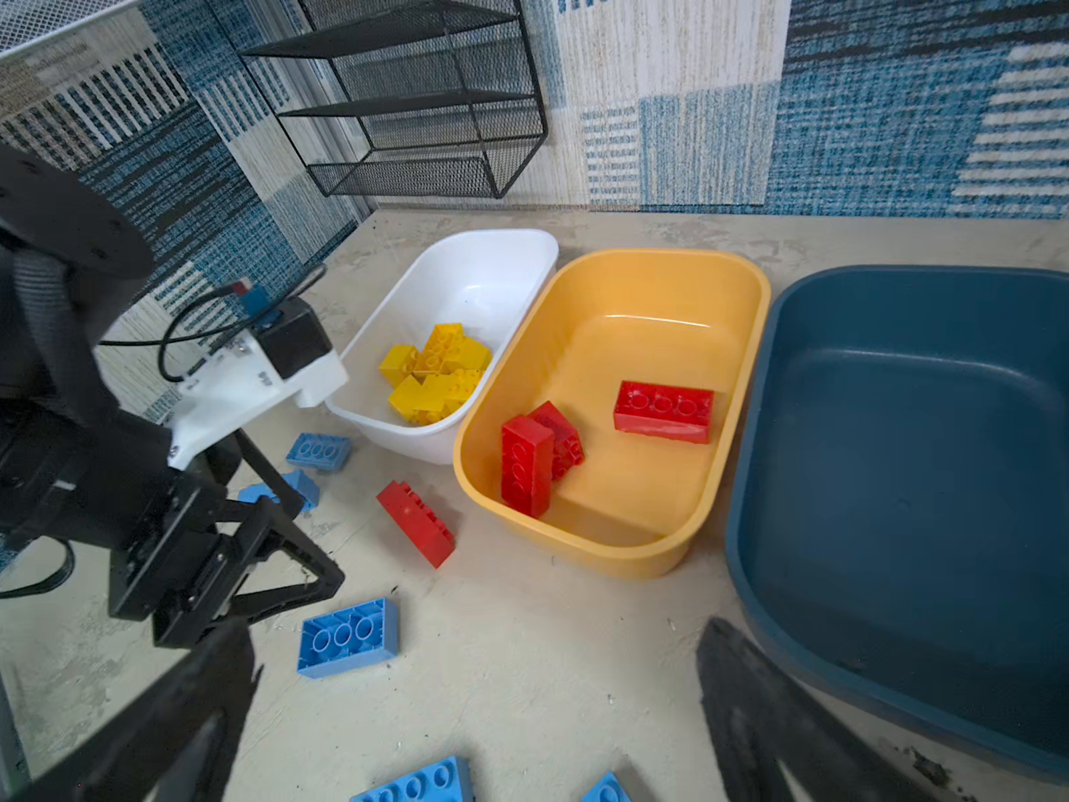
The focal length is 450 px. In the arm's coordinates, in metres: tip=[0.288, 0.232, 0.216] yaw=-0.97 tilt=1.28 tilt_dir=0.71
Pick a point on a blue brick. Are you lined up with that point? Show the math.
Blue brick: at (347, 639)
Going straight down, the gripper lands at: (605, 793)
Gap right in the picture: about -0.152 m
Gap up in the picture: about 0.076 m
Picture right, in the arm's axes = (cos(yaw), sin(yaw)) = (cos(-0.97), sin(-0.97)) = (0.565, -0.825)
Picture up, in the arm's axes = (-sin(yaw), cos(yaw)) = (0.825, 0.565)
Move = gap right * picture right + gap up * picture up = -0.152 * (0.565, -0.825) + 0.076 * (0.825, 0.565) = (-0.023, 0.168) m
New position = tip + move = (0.288, 0.232) + (-0.023, 0.168) = (0.265, 0.400) m
Length of the move = sqrt((-0.023)^2 + 0.168^2) = 0.170 m
Lined up (within 0.02 m)? 0.170 >= 0.02, so no
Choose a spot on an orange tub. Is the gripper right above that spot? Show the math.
Orange tub: at (641, 315)
Going straight down, the gripper lands at: (605, 793)
Gap right in the picture: about 0.096 m
Gap up in the picture: about 0.313 m
Picture right, in the arm's axes = (cos(yaw), sin(yaw)) = (cos(-0.97), sin(-0.97)) = (0.565, -0.825)
Picture up, in the arm's axes = (-sin(yaw), cos(yaw)) = (0.825, 0.565)
Move = gap right * picture right + gap up * picture up = 0.096 * (0.565, -0.825) + 0.313 * (0.825, 0.565) = (0.312, 0.098) m
New position = tip + move = (0.288, 0.232) + (0.312, 0.098) = (0.600, 0.330) m
Length of the move = sqrt(0.312^2 + 0.098^2) = 0.327 m
Lined up (within 0.02 m)? 0.327 >= 0.02, so no
